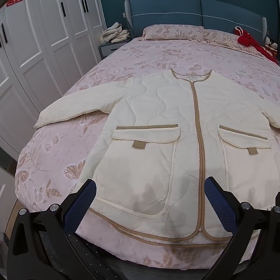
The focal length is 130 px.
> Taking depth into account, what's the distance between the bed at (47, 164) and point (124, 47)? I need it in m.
around 1.148 metres
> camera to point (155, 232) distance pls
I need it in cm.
around 18.1 centimetres
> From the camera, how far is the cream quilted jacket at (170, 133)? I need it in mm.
around 304 millimetres
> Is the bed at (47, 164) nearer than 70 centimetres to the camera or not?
yes
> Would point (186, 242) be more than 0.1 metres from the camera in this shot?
yes
